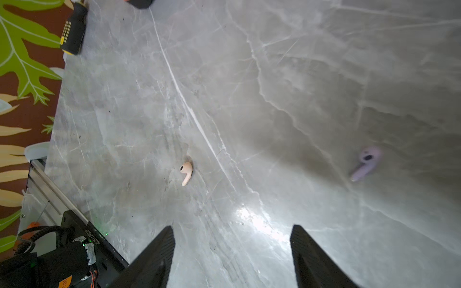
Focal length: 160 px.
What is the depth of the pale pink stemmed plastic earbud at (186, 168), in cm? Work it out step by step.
True size ≈ 2.6 cm
Edge pixels: (185, 162), (188, 181)
Size in pixels = sqrt((188 - 185)^2 + (181 - 162)^2) = 19 px
Depth = focal length * true size / size in pixels = 160 * 2.6 / 19 = 21.9 cm
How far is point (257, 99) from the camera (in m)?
0.190
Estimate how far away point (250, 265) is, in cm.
19.1
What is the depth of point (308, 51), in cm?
16.9
